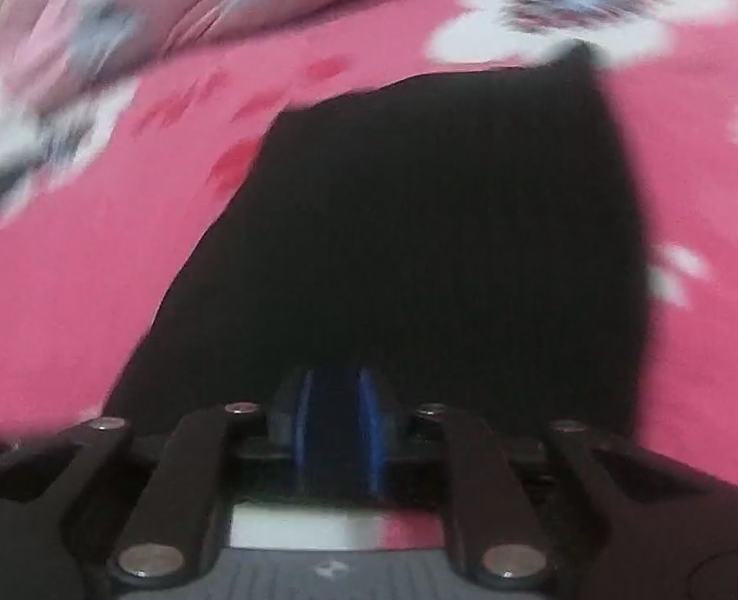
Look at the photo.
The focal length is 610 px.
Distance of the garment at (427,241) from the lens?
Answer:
Approximately 26.2 cm.
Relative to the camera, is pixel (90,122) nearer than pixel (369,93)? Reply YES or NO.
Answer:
NO.
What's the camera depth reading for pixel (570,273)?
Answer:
Approximately 21.7 cm.
